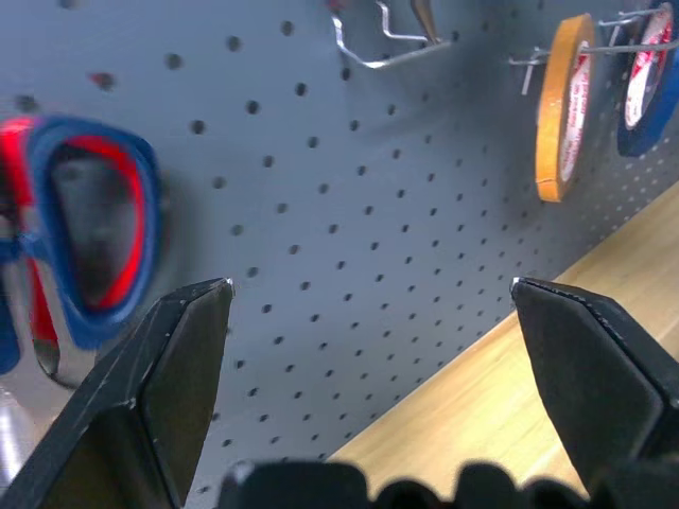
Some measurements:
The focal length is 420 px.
Prompt: If you measured from the camera, would the spot at (197, 123) or the spot at (102, 21) be closer?
Response: The spot at (102, 21).

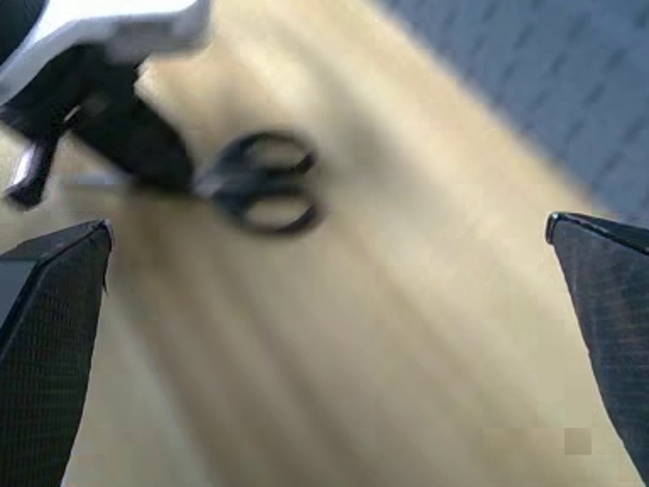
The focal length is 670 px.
Prompt: If you measured from the camera, would the spot at (379, 5) or the spot at (75, 93) be closer?
Response: The spot at (75, 93).

